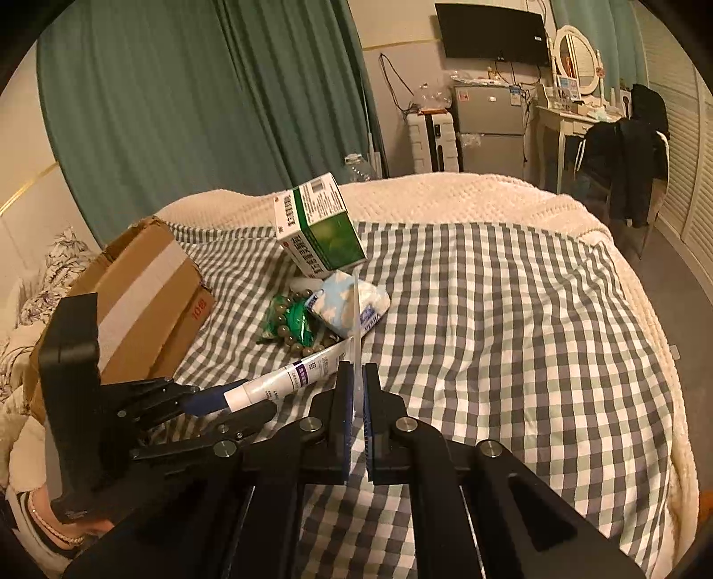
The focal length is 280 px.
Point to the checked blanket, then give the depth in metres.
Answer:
(512,321), 0.205 metres

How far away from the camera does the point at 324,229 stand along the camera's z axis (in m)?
0.272

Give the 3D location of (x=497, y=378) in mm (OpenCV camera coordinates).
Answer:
(109, 62, 186)

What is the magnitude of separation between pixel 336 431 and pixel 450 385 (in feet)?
0.503

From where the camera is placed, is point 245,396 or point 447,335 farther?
point 447,335

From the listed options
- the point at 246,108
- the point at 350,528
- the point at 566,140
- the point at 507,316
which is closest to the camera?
the point at 350,528

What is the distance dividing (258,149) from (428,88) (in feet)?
4.432

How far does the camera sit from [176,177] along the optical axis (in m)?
1.132

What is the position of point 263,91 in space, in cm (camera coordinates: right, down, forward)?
(-72.6, -161.2, 160.8)

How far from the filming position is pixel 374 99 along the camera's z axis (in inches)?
61.35

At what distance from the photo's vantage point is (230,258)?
41.2 cm

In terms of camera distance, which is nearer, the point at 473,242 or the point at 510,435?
the point at 510,435

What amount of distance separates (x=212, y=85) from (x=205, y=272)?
1796 mm

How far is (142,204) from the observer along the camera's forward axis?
960 millimetres

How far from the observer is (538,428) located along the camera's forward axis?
13.9 centimetres

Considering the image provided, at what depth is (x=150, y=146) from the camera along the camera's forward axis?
0.923 meters

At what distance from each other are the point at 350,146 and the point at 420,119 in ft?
2.506

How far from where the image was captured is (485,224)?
0.302 m

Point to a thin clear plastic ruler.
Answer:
(358, 321)
